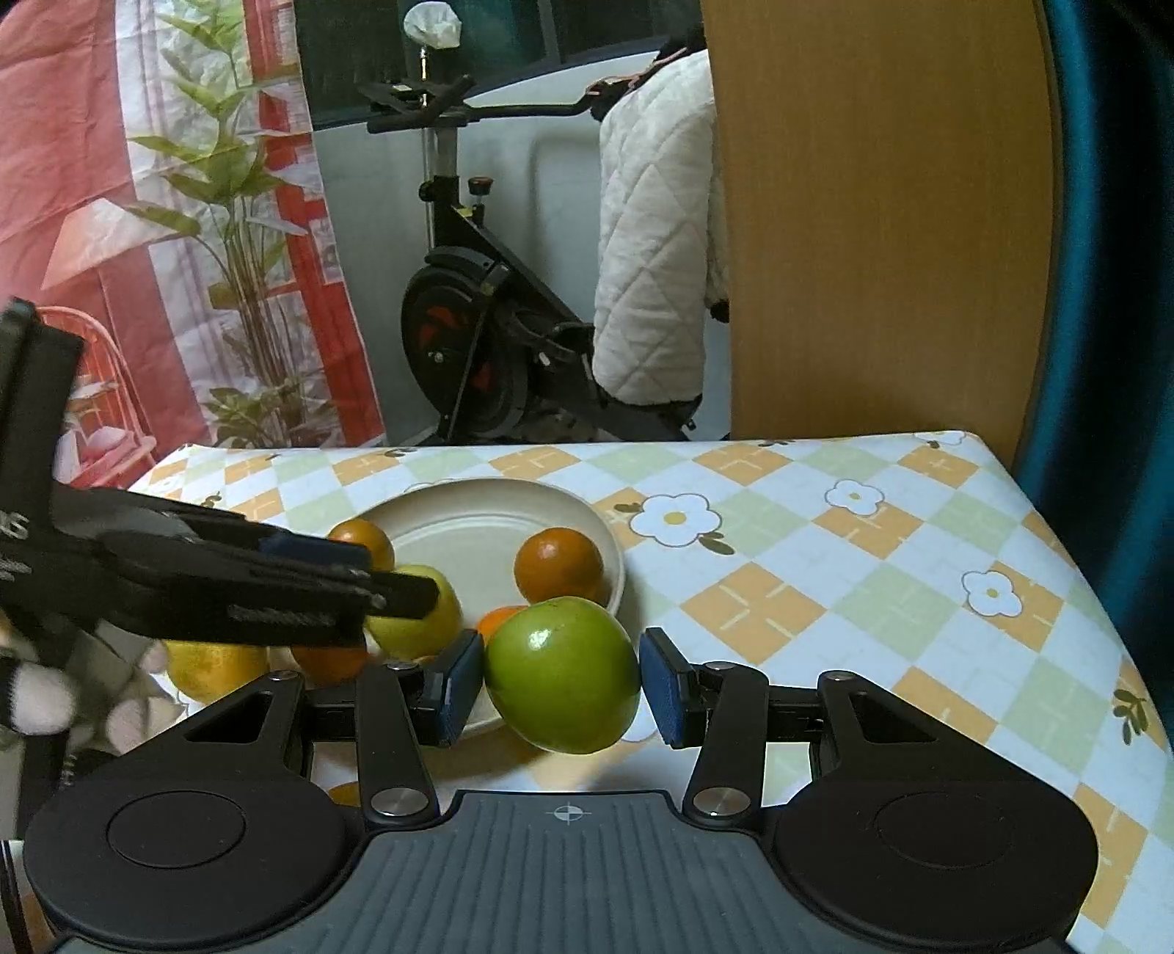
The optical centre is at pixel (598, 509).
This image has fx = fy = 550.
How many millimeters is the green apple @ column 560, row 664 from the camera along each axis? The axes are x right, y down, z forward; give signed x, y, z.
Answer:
(-1, 36, 128)
